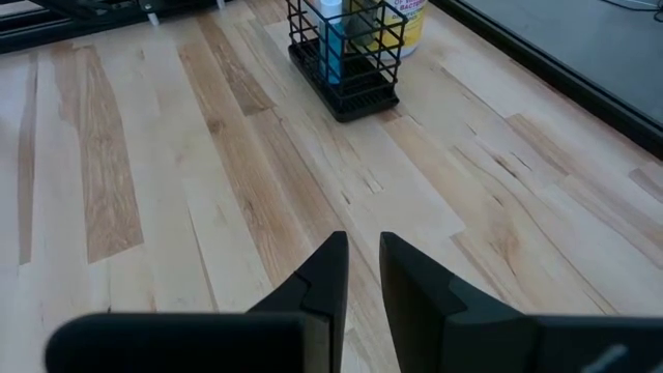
Depth estimate for point (534, 104), please. In m, please. Leave out the unit.
0.397

Depth estimate for point (41, 218), please. In m, please. Leave out the unit.
0.312

Depth estimate for point (274, 216), please. In m, please. Leave out the unit.
0.310

